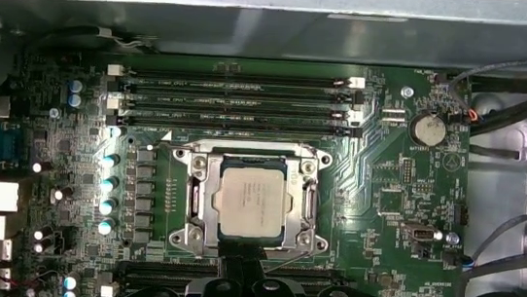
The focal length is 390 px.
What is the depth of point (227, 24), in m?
0.172
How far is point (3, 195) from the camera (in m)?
0.218
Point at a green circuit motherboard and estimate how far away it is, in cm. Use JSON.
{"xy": [331, 165], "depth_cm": 25.0}
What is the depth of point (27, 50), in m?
0.223
